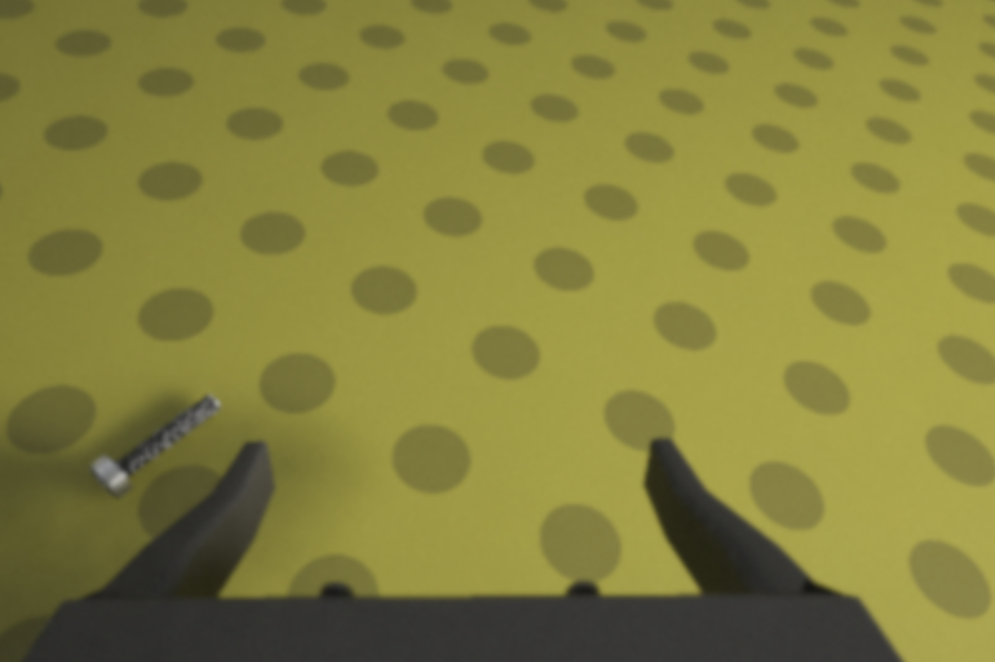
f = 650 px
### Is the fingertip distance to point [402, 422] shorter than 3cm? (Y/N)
N.

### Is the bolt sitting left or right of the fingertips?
Left.

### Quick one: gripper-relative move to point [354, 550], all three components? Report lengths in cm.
Left by 2.8cm; down by 3.7cm; forward by 1.2cm.

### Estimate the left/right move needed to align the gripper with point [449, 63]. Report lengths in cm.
Left by 0.4cm.

